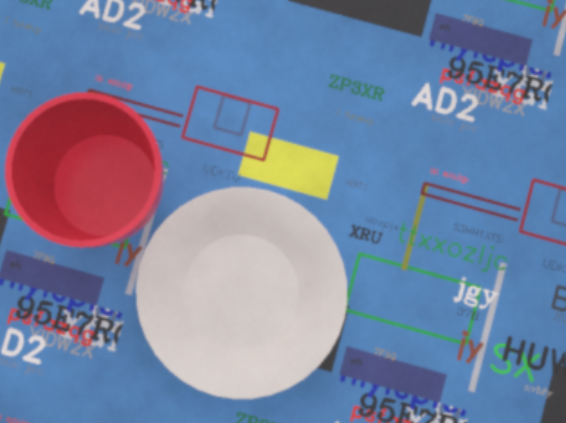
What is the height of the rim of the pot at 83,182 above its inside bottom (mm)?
approximately 66 mm
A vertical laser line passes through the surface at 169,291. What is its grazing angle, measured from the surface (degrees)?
approximately 62°
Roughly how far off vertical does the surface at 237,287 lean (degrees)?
approximately 90°
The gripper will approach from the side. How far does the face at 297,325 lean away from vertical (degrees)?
approximately 64°
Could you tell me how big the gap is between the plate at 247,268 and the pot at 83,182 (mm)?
approximately 9 mm
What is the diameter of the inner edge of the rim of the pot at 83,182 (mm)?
approximately 97 mm
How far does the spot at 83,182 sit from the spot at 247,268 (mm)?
approximately 147 mm
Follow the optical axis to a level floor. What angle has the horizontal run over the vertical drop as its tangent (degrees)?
approximately 9°
